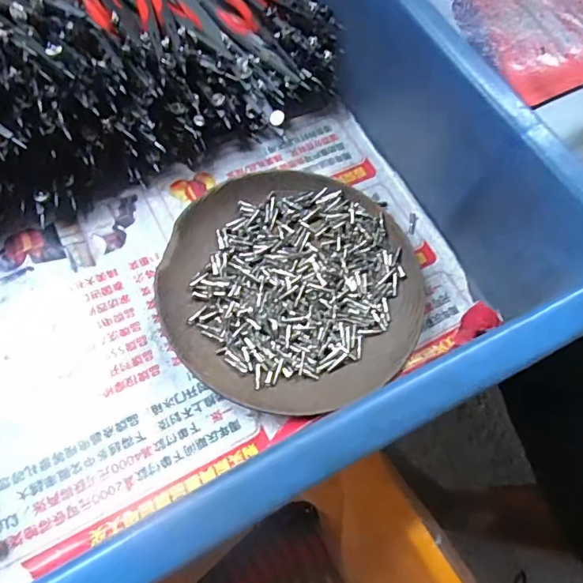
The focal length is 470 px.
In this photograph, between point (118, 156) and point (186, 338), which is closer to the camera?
point (186, 338)

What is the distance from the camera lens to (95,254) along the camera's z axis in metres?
0.22

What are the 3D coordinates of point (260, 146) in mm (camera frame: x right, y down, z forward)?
(-17, -79, 259)

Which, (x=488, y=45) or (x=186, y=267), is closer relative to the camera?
(x=186, y=267)

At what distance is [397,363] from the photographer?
0.654ft

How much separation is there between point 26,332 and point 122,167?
0.09 metres

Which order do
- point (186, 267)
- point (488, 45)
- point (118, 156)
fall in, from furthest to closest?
1. point (488, 45)
2. point (118, 156)
3. point (186, 267)

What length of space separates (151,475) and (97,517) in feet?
0.08

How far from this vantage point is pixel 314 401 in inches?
7.57

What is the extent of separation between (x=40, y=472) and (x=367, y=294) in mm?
153

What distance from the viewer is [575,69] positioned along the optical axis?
0.31 m

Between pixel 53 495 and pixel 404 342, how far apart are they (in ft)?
0.50

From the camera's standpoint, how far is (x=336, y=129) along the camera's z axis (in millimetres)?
267

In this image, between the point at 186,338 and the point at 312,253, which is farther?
the point at 312,253

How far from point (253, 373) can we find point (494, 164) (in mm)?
132

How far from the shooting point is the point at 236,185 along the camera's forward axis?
0.756ft

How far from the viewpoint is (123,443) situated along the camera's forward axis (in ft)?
0.62

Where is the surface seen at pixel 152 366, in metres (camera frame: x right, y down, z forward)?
(-0.060, 0.033, 0.204)

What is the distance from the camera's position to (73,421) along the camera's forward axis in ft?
0.63

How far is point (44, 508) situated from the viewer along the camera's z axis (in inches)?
7.00

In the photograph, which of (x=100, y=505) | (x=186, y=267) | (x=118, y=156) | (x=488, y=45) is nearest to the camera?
(x=100, y=505)

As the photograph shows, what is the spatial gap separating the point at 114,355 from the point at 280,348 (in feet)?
0.24

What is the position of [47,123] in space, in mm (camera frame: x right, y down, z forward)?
(-106, -73, 206)
